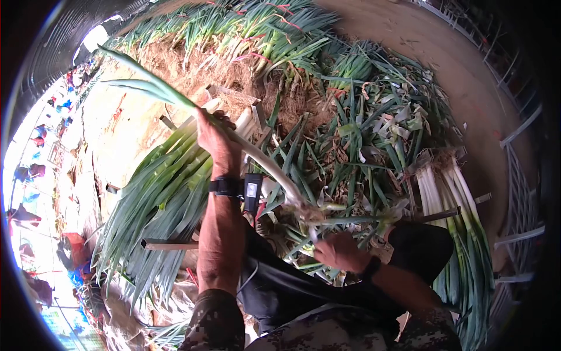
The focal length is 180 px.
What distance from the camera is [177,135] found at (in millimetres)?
640

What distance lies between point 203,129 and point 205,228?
0.627 feet

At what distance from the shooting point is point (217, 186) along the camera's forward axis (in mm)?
313

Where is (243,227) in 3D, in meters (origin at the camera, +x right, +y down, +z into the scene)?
(-0.068, 0.106, 0.342)

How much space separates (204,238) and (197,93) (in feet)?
4.297

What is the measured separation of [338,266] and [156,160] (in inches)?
27.31

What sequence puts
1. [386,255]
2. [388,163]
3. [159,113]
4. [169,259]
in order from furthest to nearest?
[159,113]
[388,163]
[386,255]
[169,259]

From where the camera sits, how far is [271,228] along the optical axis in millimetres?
835

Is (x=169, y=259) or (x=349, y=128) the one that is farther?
(x=349, y=128)

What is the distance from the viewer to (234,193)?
32.0cm

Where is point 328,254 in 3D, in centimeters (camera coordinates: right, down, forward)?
(11.4, 17.9, 36.0)

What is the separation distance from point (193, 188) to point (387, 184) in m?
0.832

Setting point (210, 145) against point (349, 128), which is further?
point (349, 128)

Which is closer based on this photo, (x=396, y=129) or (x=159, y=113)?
(x=396, y=129)

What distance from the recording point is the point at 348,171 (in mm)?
793

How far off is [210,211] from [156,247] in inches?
12.66

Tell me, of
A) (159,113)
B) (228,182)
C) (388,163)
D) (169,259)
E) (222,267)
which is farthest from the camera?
(159,113)

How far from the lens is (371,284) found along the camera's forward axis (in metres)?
0.301

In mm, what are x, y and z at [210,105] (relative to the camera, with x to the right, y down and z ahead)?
(-313, -320, 749)

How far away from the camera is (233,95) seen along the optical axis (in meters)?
0.677

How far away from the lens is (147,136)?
1126 mm

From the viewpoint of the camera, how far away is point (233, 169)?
33.5cm

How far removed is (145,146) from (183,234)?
98.8 centimetres
